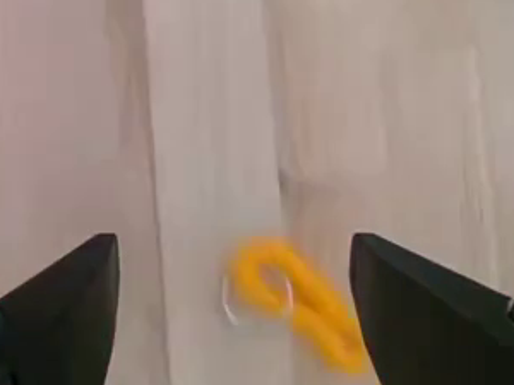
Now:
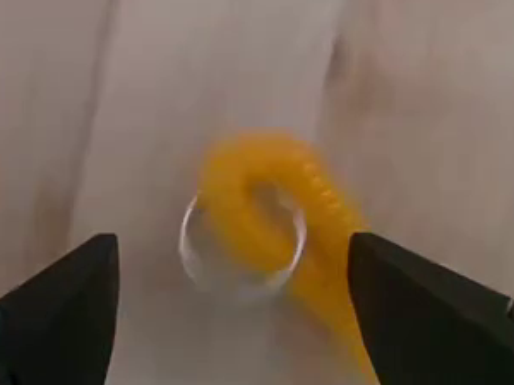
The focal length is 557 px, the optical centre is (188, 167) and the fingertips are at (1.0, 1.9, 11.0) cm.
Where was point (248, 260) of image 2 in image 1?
[263, 307]
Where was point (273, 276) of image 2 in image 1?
[280, 315]
